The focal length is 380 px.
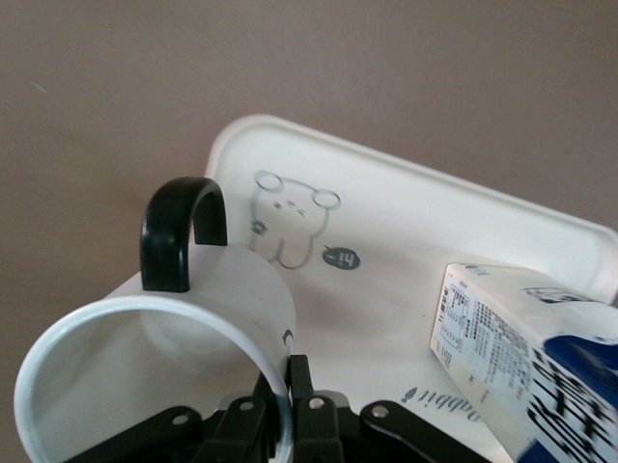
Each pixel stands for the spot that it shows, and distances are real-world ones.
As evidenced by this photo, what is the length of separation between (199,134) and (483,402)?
244 millimetres

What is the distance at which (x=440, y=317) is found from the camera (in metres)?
0.273

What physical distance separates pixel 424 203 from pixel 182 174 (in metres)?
0.167

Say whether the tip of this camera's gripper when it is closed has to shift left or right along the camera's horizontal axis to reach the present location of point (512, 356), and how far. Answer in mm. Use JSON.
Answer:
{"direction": "right", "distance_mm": 119}

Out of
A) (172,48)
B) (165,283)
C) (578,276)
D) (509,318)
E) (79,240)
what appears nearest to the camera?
(165,283)

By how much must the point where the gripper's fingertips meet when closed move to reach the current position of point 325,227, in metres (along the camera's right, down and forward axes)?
(0.020, -0.068, 0.098)

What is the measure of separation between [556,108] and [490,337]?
161mm

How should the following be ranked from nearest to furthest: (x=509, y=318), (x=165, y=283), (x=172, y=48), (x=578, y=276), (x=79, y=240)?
(x=165, y=283)
(x=509, y=318)
(x=172, y=48)
(x=79, y=240)
(x=578, y=276)

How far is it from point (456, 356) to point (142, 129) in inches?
10.12

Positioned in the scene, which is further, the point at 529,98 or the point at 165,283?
the point at 529,98

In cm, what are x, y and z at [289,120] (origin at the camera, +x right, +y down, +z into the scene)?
(-1.5, -7.6, 24.5)

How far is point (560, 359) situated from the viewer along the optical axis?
0.165 m

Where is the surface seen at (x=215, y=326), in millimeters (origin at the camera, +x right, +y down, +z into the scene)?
(-29, 28, 114)

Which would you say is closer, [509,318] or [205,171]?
[509,318]

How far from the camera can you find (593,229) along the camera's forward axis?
0.270m

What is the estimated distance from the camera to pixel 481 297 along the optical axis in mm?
228

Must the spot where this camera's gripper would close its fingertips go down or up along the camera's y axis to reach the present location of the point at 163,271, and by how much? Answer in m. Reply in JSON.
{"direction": "up", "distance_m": 0.051}

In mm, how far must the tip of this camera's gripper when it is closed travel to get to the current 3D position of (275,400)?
33

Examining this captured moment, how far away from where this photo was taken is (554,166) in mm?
260

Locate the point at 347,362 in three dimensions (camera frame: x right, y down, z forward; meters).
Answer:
(0.027, 0.098, 0.290)

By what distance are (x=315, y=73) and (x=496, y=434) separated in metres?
0.241

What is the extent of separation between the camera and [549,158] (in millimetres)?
258

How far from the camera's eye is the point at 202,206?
160 mm

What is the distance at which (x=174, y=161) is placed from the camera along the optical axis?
0.818 feet

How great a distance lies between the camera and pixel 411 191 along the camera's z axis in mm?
258

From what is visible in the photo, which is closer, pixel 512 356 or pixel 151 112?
pixel 512 356

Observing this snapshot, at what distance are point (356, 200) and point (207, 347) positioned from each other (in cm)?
13.5
